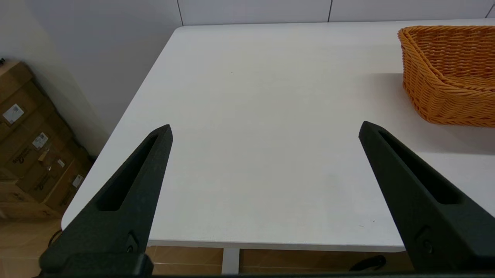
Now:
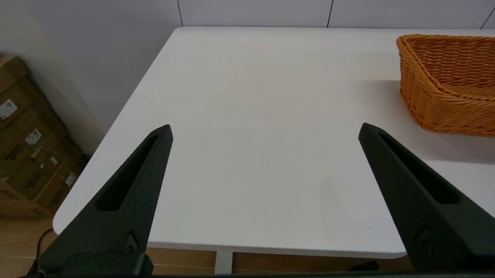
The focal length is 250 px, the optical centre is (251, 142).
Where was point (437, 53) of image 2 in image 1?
[440, 44]
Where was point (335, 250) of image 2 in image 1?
[340, 244]
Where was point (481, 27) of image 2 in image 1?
[485, 16]
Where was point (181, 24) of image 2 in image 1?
[182, 23]
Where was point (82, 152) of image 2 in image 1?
[88, 154]
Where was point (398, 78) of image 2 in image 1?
[401, 71]
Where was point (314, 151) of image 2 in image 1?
[317, 147]
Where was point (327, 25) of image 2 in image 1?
[328, 20]
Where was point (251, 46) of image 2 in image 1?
[252, 43]
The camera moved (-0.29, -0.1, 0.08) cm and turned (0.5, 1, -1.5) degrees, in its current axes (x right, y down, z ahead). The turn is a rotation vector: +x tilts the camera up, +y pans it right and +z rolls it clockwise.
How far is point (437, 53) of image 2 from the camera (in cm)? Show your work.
In image 1: (440, 44)
Lens distortion: small
Corrected for the turn = (440, 44) rotated by (-0.5, -1, 1.5) degrees = (435, 53)
Parallax in x = 435 - 437 = -2 px, too small to triangulate
Estimated depth ≈ 42.9 cm
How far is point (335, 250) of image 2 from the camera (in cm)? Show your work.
In image 1: (340, 244)
Lens distortion: small
Corrected for the turn = (340, 244) rotated by (-0.5, -1, 1.5) degrees = (333, 248)
Parallax in x = 333 - 335 = -2 px, too small to triangulate
Estimated depth ≈ 26.5 cm
